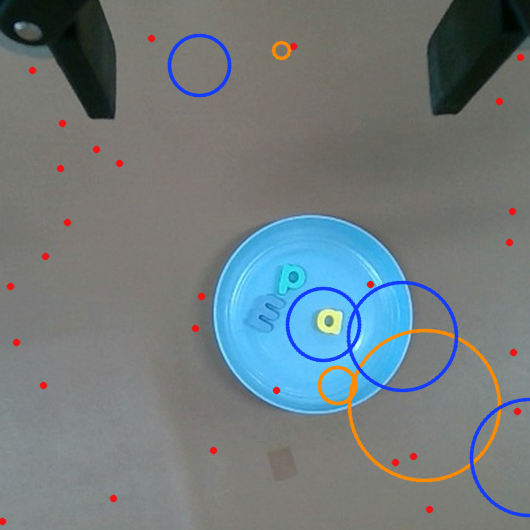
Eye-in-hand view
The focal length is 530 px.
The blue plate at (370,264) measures 19.9 cm across.
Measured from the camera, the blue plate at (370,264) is 54.7 cm away.
